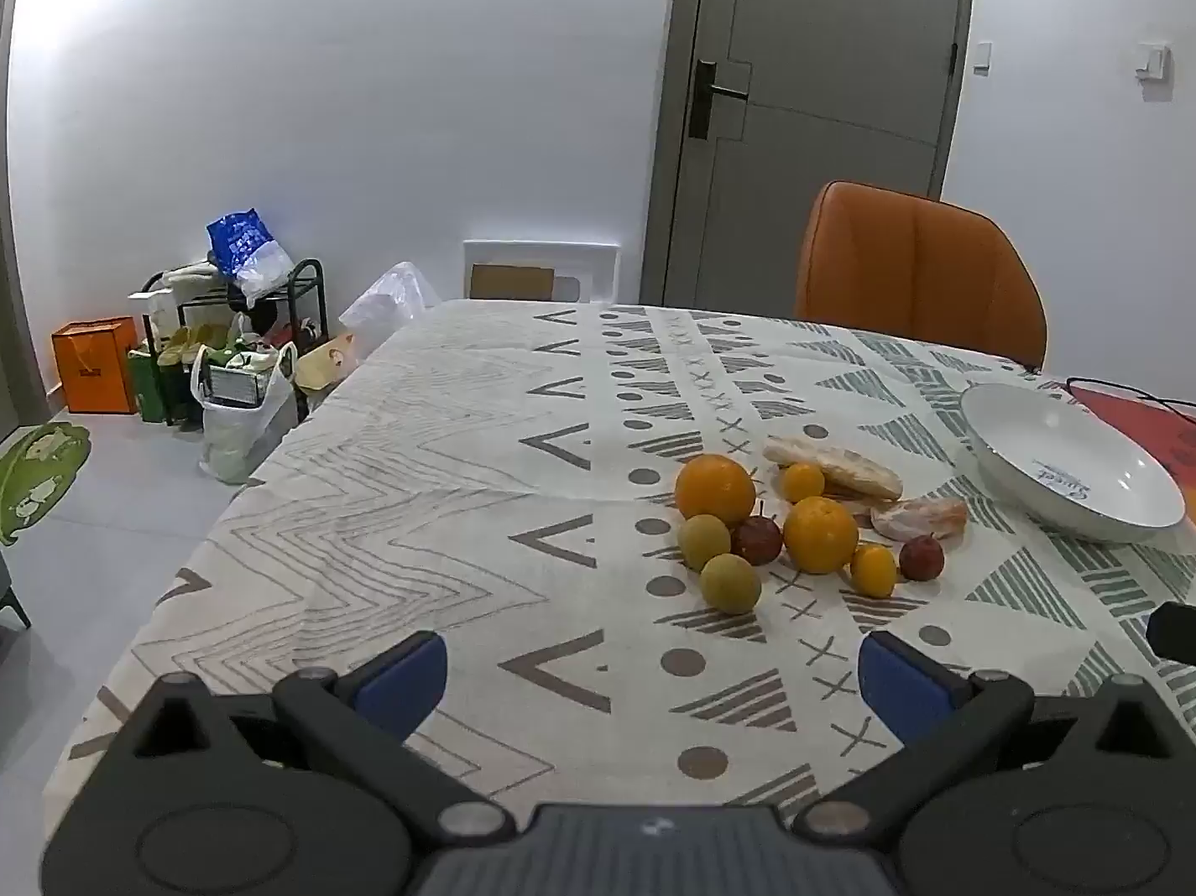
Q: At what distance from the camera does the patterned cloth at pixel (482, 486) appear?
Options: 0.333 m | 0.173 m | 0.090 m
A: 0.333 m
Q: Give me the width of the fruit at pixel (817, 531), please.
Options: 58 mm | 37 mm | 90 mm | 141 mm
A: 37 mm
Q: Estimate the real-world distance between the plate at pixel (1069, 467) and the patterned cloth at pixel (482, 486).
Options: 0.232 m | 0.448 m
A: 0.448 m
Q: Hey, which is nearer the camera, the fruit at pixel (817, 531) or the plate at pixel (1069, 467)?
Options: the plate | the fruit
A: the fruit
